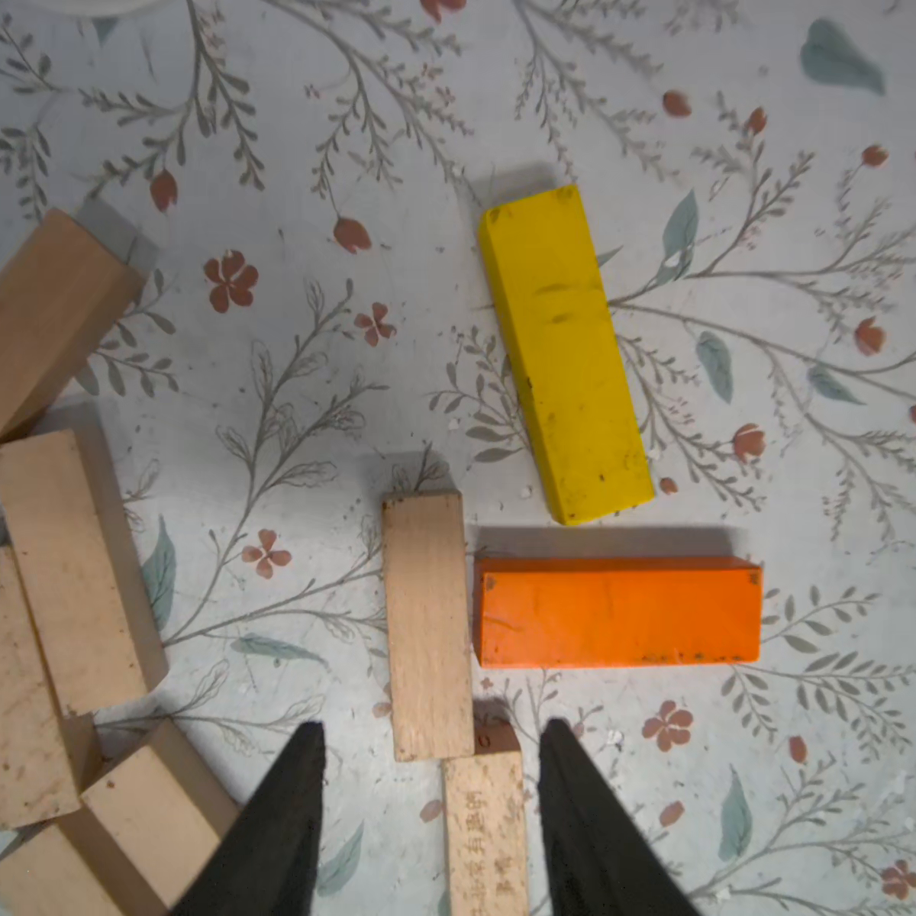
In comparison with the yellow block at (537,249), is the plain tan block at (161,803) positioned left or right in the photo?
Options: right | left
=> left
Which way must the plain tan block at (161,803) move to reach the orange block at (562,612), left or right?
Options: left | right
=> right
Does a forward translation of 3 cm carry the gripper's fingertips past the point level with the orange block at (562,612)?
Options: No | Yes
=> No
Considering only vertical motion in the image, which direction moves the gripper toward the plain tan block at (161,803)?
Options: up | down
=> down
